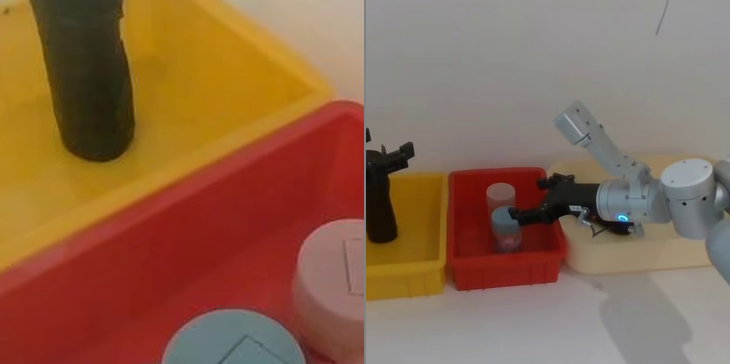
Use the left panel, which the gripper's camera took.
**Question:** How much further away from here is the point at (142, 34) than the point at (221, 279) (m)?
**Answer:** About 0.126m further away.

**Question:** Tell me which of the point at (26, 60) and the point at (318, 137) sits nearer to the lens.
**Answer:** It's the point at (318, 137).

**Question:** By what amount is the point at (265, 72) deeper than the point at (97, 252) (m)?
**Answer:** Something like 0.099m.

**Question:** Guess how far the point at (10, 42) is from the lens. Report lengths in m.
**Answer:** I'd estimate 0.402m.

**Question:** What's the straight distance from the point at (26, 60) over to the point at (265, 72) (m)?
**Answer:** About 0.151m, straight-line.

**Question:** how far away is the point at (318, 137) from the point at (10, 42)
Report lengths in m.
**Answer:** The distance is about 0.198m.

